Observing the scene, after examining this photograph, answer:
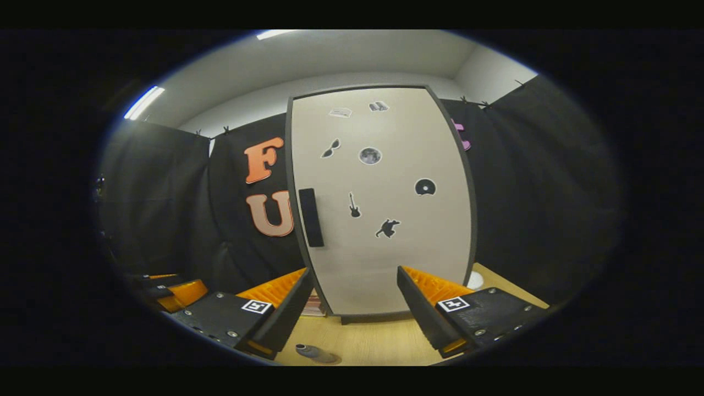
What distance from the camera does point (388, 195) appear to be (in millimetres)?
324

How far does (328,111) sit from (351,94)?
74mm

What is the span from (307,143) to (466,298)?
0.372 meters

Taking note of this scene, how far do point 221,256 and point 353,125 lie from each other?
0.960 metres

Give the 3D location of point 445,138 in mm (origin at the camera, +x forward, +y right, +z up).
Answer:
(312, 194, 152)

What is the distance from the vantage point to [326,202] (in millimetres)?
335

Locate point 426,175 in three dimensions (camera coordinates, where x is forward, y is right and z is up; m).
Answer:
(0.317, 0.142, 0.059)

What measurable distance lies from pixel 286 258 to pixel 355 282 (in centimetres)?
68.9

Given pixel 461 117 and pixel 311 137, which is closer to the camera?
pixel 311 137

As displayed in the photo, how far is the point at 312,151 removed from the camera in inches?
13.30

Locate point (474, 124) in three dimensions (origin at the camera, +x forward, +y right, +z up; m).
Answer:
(0.861, 0.817, 0.593)

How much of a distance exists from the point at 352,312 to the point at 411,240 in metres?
0.241

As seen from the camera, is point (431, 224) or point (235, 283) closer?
point (431, 224)

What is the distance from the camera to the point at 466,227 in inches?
12.10

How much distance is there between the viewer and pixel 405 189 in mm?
321

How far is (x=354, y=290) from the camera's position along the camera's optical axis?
13.30 inches

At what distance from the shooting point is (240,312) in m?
0.061

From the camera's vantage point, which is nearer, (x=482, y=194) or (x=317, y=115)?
(x=317, y=115)

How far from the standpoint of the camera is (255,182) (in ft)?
2.937

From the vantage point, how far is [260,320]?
6.1 cm

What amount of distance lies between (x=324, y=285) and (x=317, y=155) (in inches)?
12.30
